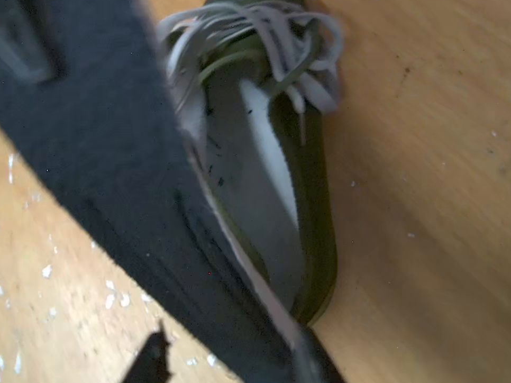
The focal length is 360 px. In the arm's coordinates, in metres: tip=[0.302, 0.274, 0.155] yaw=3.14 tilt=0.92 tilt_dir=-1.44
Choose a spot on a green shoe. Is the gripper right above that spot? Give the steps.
Green shoe: at (249, 62)
Spot straight below the gripper: (260, 337)
Error right in the picture: about 0.004 m
Error up in the picture: about 0.144 m
Picture right, in the arm's axes = (cos(yaw), sin(yaw)) = (cos(3.14), sin(3.14)) = (-1.000, 0.002)
Picture up, in the arm's axes = (-sin(yaw), cos(yaw)) = (-0.002, -1.000)
Move = error right * picture right + error up * picture up = 0.004 * (-1.000, 0.002) + 0.144 * (-0.002, -1.000) = (-0.004, -0.144) m
Target = tip + move = (0.302, 0.274) + (-0.004, -0.144) = (0.298, 0.130) m
Distance to move = sqrt((-0.004)^2 + (-0.144)^2) = 0.144 m
Lined up (within 0.02 m)? 0.144 >= 0.02, so no
